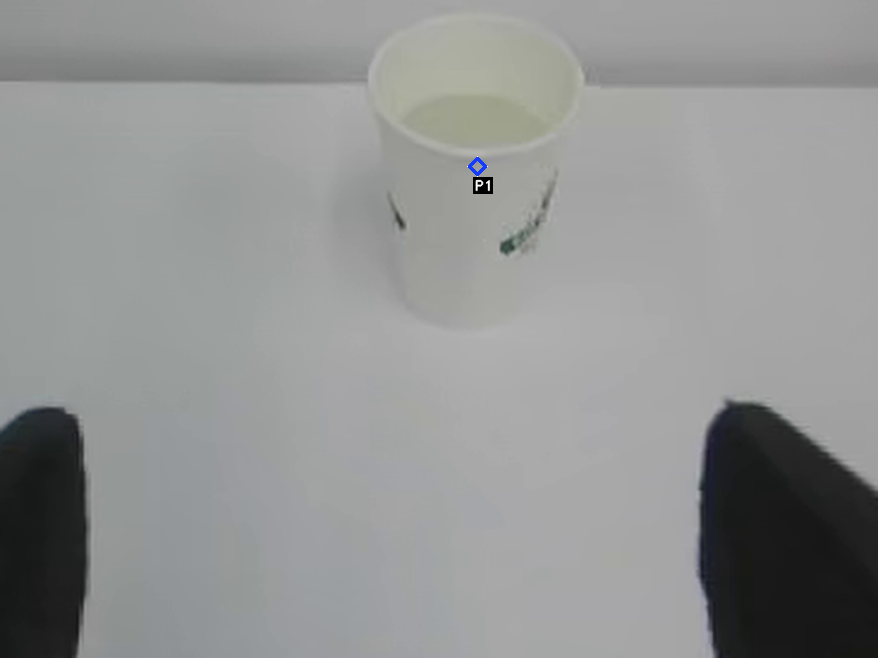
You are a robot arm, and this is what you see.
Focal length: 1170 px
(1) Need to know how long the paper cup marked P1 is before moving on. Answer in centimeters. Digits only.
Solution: 12.8
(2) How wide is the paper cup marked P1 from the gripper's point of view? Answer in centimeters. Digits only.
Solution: 6.8
